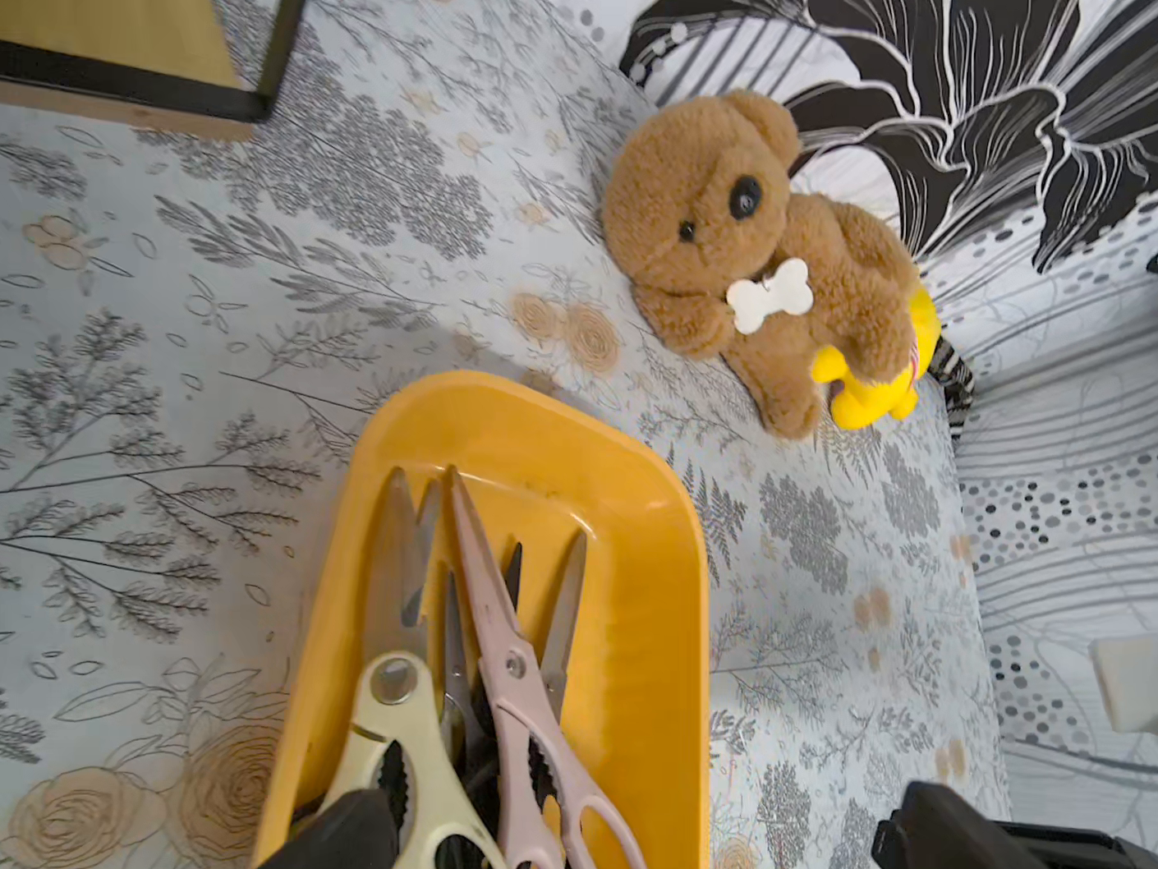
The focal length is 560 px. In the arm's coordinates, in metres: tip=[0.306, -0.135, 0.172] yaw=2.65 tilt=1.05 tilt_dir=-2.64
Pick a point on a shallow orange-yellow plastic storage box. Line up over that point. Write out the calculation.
Shallow orange-yellow plastic storage box: pixel (557, 474)
Where the gripper would land: (357, 759)
Gap right in the picture ≈ 0.075 m
Gap up in the picture ≈ 0.117 m
Picture right, in the arm's axes = (cos(yaw), sin(yaw)) = (cos(2.65), sin(2.65)) = (-0.882, 0.472)
Picture up, in the arm's axes = (-sin(yaw), cos(yaw)) = (-0.472, -0.882)
Move = gap right × picture right + gap up × picture up = 0.075 × (-0.882, 0.472) + 0.117 × (-0.472, -0.882) = (-0.121, -0.068) m
Goal = tip + move = (0.306, -0.135) + (-0.121, -0.068) = (0.185, -0.203) m
Length of the move = √((-0.121)² + (-0.068)²) = 0.139 m
Lined up already (within 0.02 m)? 0.139 ≥ 0.02, so no
